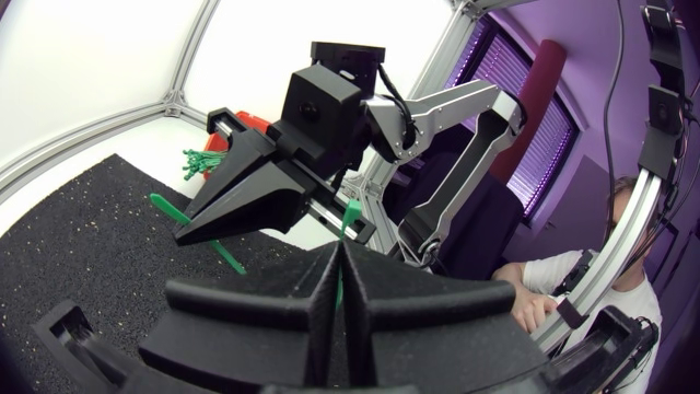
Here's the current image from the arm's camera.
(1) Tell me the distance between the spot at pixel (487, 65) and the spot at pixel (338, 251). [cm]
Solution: 280.1
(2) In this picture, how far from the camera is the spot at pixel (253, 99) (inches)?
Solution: 27.9
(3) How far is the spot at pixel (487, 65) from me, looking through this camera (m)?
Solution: 2.079
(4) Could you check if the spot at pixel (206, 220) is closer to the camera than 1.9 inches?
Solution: nope
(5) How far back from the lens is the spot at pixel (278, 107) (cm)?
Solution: 72.6
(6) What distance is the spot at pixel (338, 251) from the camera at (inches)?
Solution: 3.6
